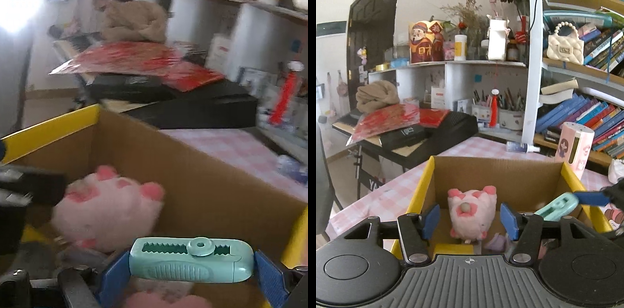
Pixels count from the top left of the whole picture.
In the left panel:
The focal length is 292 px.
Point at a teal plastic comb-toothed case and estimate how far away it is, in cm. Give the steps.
Pixel: (190, 262)
Opposite edges: (129, 256), (254, 263)
Span in the image = sqrt((254 - 129)**2 + (263 - 256)**2) = 125 px
Real span ~ 6.0 cm
Depth = focal length * real span / span in the image = 292 * 6.0 / 125 = 14.0 cm
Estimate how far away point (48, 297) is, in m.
0.081
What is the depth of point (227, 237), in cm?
27.8
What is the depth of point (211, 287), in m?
0.276
